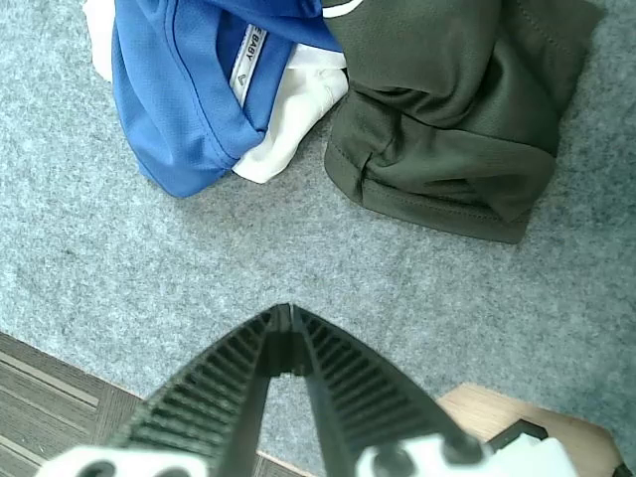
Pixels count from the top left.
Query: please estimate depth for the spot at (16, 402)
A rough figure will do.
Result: I'd estimate 124 centimetres.
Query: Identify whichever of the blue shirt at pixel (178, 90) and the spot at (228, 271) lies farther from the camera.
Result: The spot at (228, 271) sits farther back.
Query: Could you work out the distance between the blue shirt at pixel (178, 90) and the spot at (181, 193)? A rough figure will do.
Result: Just about 6 centimetres.
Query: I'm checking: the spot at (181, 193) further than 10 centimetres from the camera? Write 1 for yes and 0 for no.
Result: 1
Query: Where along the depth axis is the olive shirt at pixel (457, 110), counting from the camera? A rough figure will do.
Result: Somewhere near 21 centimetres.
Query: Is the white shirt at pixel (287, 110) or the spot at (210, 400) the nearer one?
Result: The spot at (210, 400), I think.
